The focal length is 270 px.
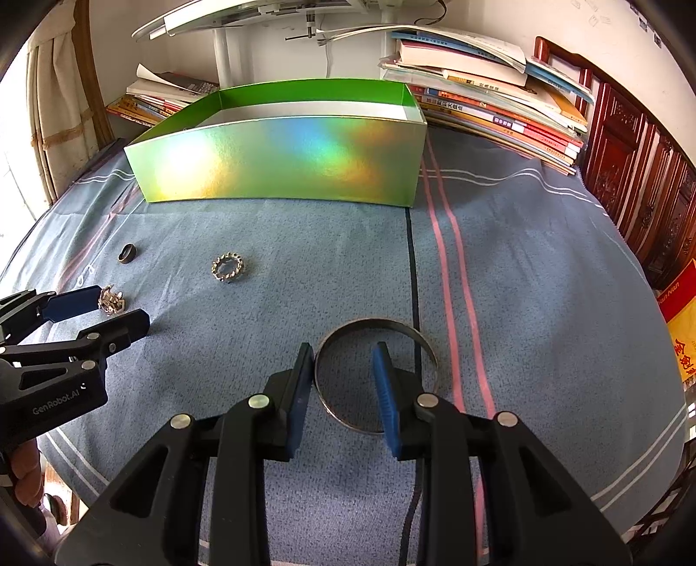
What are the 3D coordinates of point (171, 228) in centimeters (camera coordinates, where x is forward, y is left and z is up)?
(19.7, 15.2, 4.8)

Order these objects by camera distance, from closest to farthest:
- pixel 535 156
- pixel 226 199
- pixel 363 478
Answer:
pixel 363 478 < pixel 226 199 < pixel 535 156

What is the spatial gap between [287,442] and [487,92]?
39.6 cm

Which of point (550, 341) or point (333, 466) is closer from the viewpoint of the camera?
point (333, 466)

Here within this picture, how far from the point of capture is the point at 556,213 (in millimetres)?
211

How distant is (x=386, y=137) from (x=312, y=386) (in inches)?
6.23

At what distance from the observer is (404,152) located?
0.549ft

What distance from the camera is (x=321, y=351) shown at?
0.13m

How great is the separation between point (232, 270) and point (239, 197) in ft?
0.28

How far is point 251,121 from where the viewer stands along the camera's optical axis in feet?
0.51

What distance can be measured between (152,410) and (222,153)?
18.6cm

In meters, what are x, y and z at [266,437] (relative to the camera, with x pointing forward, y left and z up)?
(0.064, 0.022, -0.043)

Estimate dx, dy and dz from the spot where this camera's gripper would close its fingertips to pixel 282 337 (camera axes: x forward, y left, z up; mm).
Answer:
(8, 34, 8)

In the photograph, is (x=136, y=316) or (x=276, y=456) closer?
(x=276, y=456)

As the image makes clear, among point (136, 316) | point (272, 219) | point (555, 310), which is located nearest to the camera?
point (136, 316)

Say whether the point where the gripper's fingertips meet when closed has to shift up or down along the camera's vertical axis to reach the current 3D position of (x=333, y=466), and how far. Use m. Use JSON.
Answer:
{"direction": "down", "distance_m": 0.042}

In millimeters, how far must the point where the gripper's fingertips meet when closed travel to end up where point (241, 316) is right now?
64

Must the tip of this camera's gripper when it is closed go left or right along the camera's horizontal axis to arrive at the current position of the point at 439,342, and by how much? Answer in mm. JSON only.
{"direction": "right", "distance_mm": 49}

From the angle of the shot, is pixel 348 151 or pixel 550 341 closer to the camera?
pixel 550 341

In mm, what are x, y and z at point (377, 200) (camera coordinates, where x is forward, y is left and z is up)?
(204, -27, 65)

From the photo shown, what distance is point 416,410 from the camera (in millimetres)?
73

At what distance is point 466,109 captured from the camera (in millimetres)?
290

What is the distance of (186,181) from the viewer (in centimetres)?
20.2

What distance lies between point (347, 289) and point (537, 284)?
0.14 metres

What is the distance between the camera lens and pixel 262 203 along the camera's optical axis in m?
0.21

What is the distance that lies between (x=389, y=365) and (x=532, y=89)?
16.26 inches

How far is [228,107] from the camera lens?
1.027 ft
